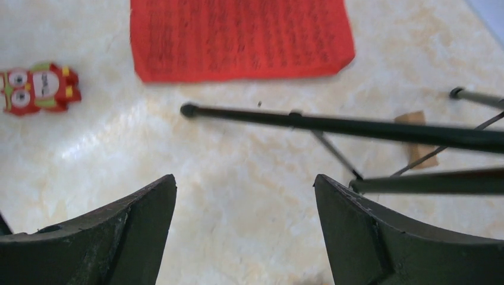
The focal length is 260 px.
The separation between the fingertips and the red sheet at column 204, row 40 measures 250 mm.
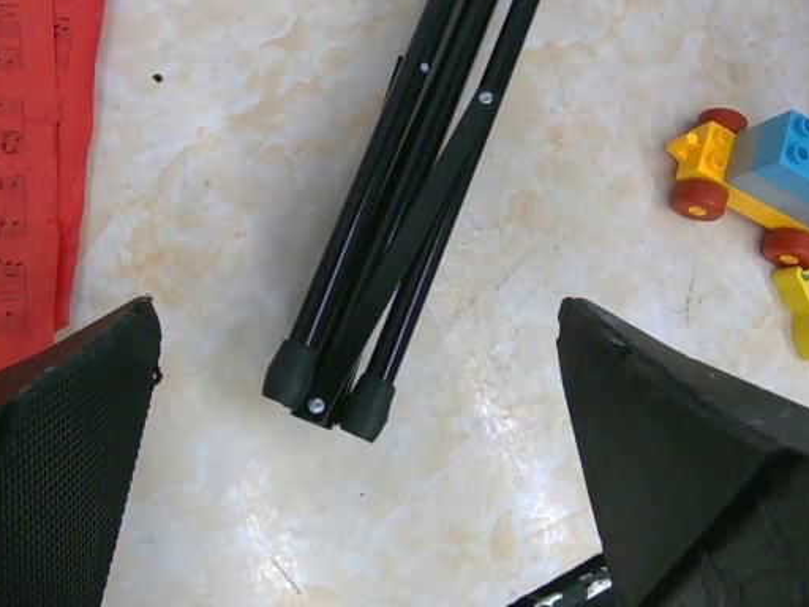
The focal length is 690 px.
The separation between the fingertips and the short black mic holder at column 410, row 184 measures 157 mm.
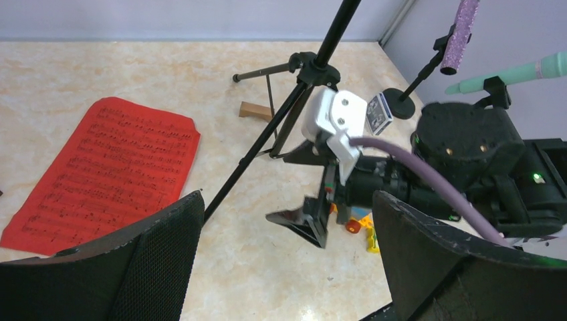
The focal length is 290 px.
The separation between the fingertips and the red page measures 442 mm.
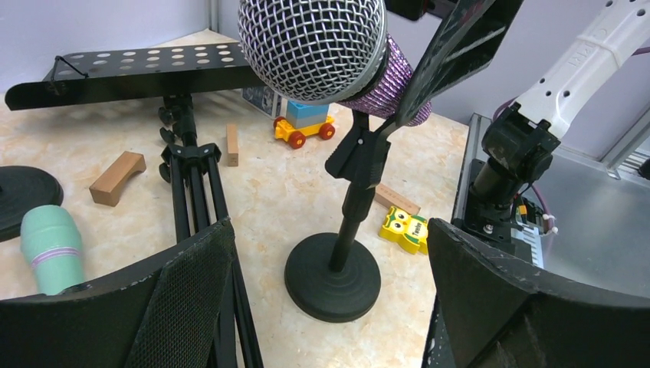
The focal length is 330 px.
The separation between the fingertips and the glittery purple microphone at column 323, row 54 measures 89 mm.
